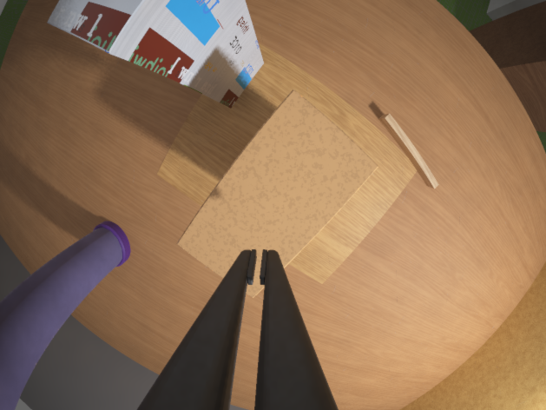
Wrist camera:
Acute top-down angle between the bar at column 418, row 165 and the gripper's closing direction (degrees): 45 degrees
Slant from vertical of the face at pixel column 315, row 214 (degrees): 90 degrees
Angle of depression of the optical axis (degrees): 73 degrees
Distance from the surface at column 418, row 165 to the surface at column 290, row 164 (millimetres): 263 mm
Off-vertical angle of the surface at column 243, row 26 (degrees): 0 degrees
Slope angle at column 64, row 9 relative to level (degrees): 0 degrees
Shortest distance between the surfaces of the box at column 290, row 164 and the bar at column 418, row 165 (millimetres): 95 mm
